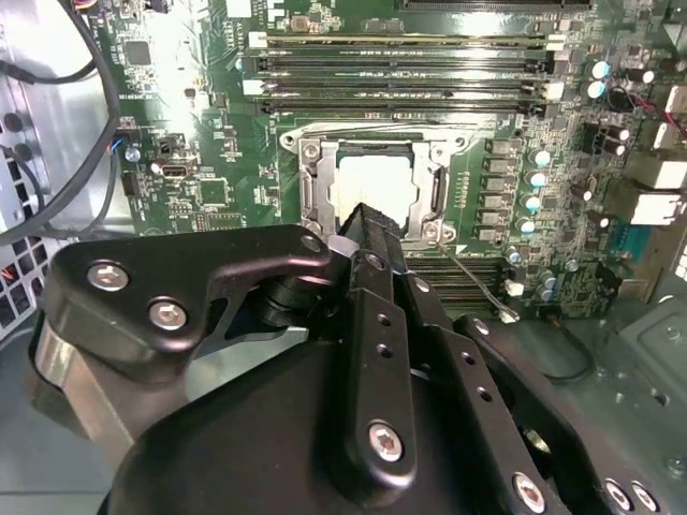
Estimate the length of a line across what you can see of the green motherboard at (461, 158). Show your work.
Actual size: about 29.4 cm
Edge pixels: (121, 158), (667, 158)
Apparent size = 667 - 121 = 546 px
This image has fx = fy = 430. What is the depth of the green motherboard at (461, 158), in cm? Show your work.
Depth = focal length * actual size / apparent size = 430 * 29.4 / 546 = 23.2 cm
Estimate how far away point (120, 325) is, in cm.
6.6
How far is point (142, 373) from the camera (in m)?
0.069
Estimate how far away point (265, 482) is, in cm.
5.9
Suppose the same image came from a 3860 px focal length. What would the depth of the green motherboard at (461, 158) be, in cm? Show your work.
Depth = focal length * actual size / apparent size = 3860 * 29.4 / 546 = 207.8 cm
